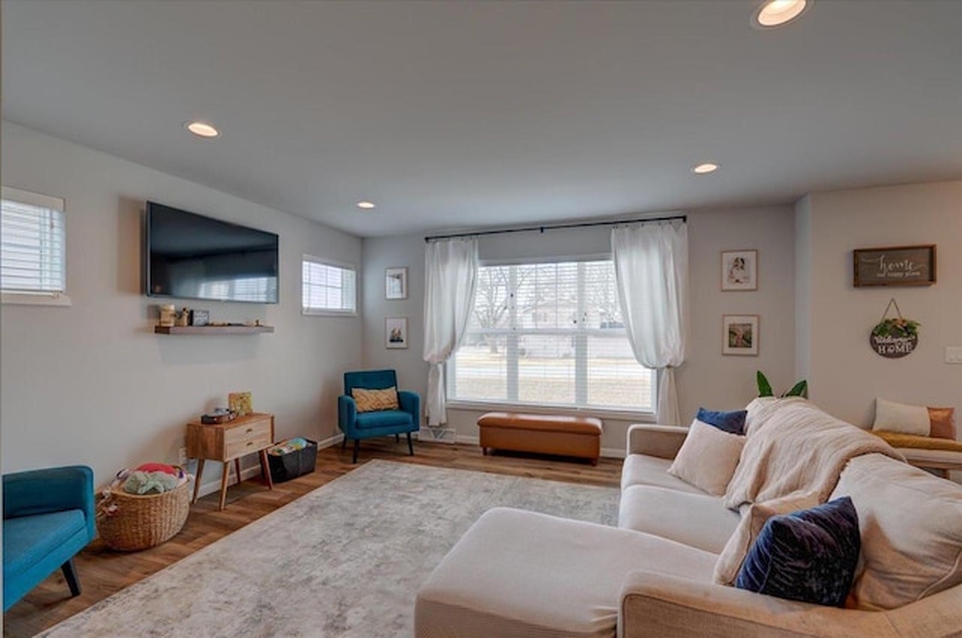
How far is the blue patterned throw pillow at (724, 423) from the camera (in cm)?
279.9
